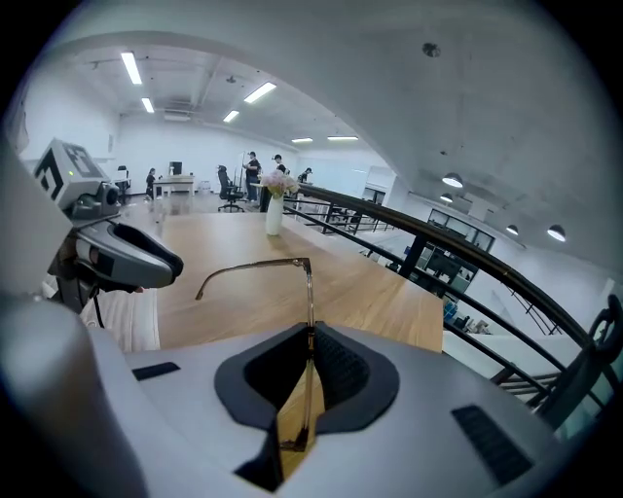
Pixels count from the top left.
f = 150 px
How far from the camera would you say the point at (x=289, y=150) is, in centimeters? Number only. 542.5
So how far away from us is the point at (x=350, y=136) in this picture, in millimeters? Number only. 4048
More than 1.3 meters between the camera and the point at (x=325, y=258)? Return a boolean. false
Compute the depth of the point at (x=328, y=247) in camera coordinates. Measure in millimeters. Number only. 718
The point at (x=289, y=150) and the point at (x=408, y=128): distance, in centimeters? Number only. 458.9
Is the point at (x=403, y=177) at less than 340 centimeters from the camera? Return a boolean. false
